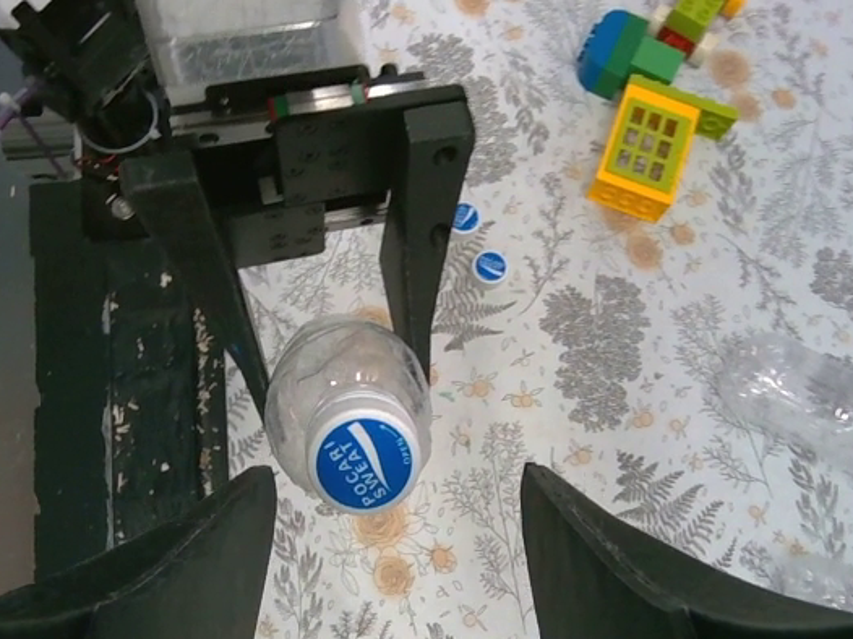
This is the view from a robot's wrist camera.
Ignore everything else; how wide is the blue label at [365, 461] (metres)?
0.024 metres
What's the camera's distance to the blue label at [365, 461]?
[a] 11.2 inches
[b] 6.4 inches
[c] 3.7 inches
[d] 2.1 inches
b
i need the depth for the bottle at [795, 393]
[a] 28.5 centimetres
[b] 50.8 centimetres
b
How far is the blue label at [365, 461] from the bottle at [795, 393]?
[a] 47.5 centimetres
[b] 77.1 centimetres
a
